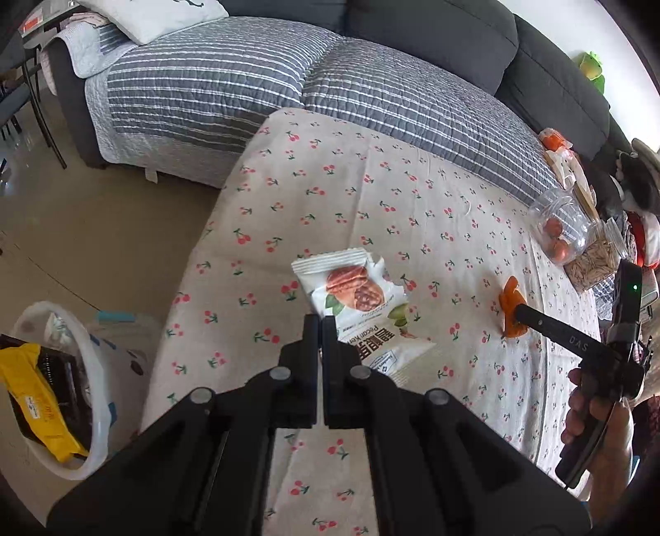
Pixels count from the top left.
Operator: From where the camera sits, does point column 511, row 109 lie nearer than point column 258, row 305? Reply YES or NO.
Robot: NO.
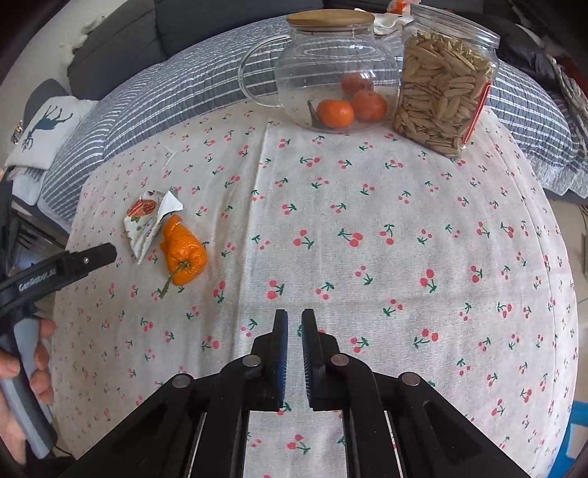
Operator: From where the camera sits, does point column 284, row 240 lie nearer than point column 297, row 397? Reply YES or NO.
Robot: NO.
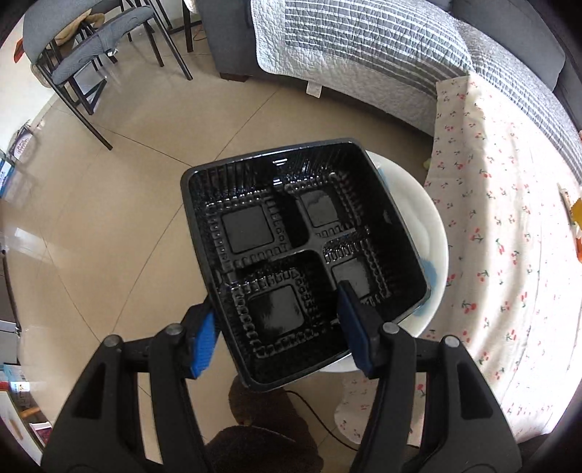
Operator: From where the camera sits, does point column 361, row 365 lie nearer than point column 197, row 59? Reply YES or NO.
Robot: YES.
